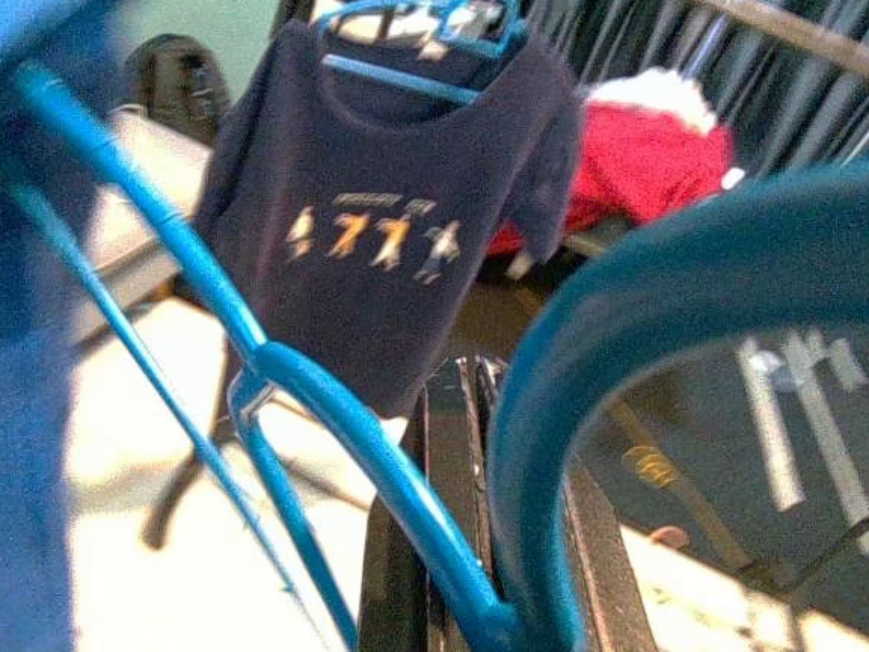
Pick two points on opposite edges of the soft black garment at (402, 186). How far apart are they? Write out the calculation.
True size ~ 28.4 cm
Endpoints: (253, 82), (486, 246)
Size in pixels = sqrt((486 - 253)**2 + (246 - 82)**2) = 285 px
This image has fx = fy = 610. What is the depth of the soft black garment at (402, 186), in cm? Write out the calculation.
Distance = focal length * true size / size in pixels = 610 * 28.4 / 285 = 60.8 cm
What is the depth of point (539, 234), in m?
0.671
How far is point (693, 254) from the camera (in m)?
0.051
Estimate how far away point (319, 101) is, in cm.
56.3
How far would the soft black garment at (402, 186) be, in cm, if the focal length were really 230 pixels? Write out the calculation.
Distance = focal length * true size / size in pixels = 230 * 28.4 / 285 = 22.9 cm
